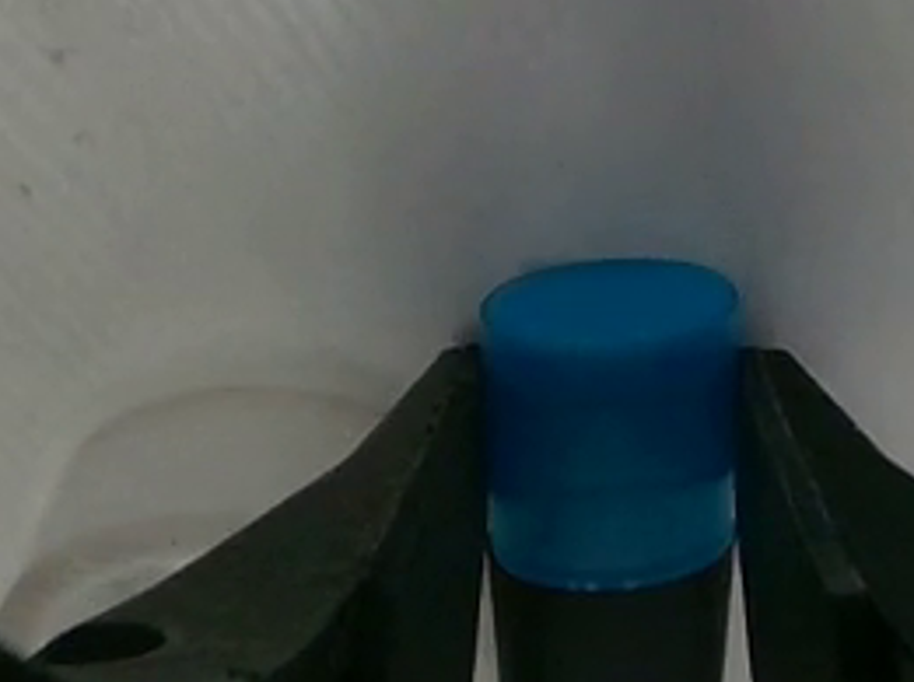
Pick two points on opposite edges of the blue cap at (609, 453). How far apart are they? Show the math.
Actual size ≈ 3.2 cm
Edges: (609, 264), (609, 589)
Size in the image = 589 − 264 = 325 px
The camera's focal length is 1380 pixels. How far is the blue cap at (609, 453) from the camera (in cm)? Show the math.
Distance = focal length × actual size ÷ size in the image = 1380 × 3.2 ÷ 325 = 13.6 cm
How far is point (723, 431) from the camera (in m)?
0.138
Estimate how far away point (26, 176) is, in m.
0.133
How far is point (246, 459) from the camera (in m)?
0.154
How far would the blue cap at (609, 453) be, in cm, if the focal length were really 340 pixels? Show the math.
Distance = focal length × actual size ÷ size in the image = 340 × 3.2 ÷ 325 = 3.3 cm
